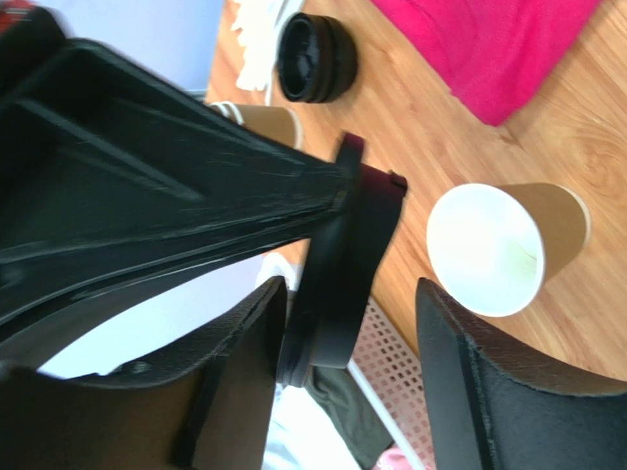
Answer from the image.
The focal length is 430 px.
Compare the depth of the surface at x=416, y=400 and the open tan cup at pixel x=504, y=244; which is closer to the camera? The open tan cup at pixel x=504, y=244.
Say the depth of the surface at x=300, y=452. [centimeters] 43.8 centimeters.
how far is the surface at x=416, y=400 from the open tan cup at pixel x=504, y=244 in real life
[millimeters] 197 millimeters.
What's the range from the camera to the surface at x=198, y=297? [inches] 27.6 inches.
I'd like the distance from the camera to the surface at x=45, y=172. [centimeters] 11.5 centimeters.
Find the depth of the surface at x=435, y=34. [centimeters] 34.9 centimeters.
